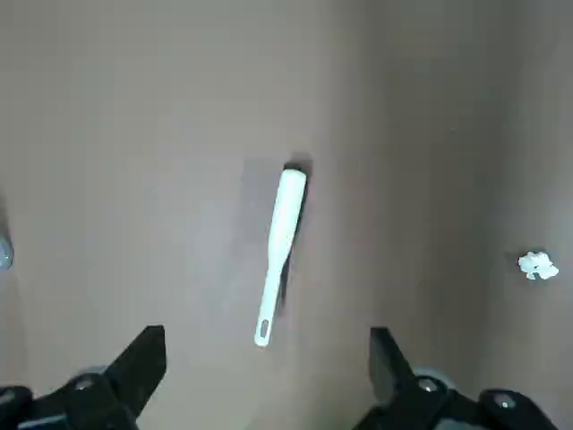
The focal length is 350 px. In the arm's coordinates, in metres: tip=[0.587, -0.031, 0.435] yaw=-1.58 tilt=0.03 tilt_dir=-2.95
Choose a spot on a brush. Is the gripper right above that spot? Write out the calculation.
Brush: pixel (279, 242)
Spot straight below the gripper: (285, 212)
Error right in the picture ~ -0.010 m
Error up in the picture ~ -0.049 m
Picture right, in the arm's axes = (cos(yaw), sin(yaw)) = (cos(-1.58), sin(-1.58)) = (-0.009, -1.000)
Picture up, in the arm's axes = (-sin(yaw), cos(yaw)) = (1.000, -0.009)
Move = error right * picture right + error up * picture up = -0.010 * (-0.009, -1.000) + (-0.049) * (1.000, -0.009) = (-0.049, 0.010) m
Goal = tip + move = (0.587, -0.031) + (-0.049, 0.010) = (0.538, -0.021) m
Length of the move = sqrt((-0.049)**2 + 0.010**2) = 0.050 m
Lined up (within 0.02 m)? 0.050 >= 0.02, so no
